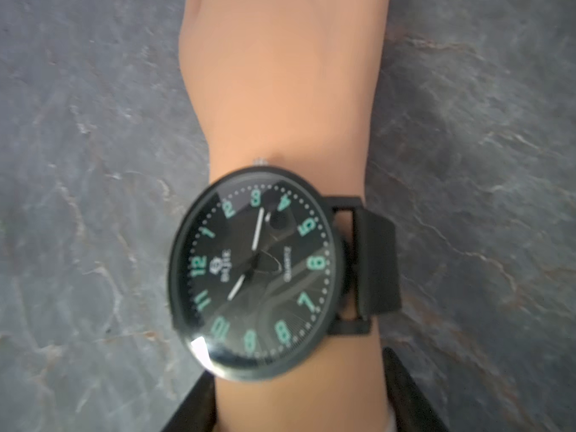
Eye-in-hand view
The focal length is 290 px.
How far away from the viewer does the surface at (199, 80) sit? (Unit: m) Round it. The z-distance from the camera to the surface at (199, 80) is 0.10 m.
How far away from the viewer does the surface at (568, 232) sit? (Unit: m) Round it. The z-distance from the camera to the surface at (568, 232) is 0.09 m.
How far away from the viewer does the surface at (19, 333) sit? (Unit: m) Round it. The z-distance from the camera to the surface at (19, 333) is 0.20 m.
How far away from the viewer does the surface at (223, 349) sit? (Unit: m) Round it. The z-distance from the camera to the surface at (223, 349) is 0.07 m.
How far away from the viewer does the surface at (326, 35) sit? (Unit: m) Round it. The z-distance from the camera to the surface at (326, 35) is 0.09 m.
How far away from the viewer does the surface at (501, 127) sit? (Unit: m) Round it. The z-distance from the camera to the surface at (501, 127) is 0.10 m.
